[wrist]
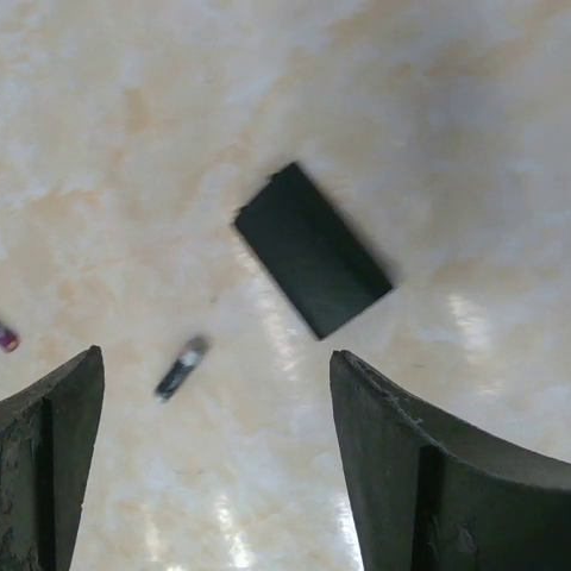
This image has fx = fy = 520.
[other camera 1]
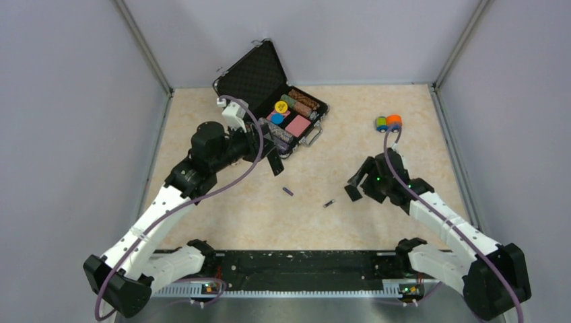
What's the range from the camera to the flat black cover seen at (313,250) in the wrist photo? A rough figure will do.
about 198 mm

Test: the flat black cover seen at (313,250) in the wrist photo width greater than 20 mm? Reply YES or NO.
YES

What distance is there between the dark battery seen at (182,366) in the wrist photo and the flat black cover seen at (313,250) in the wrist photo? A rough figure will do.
about 95 mm

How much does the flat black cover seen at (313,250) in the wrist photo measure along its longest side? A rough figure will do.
about 60 mm

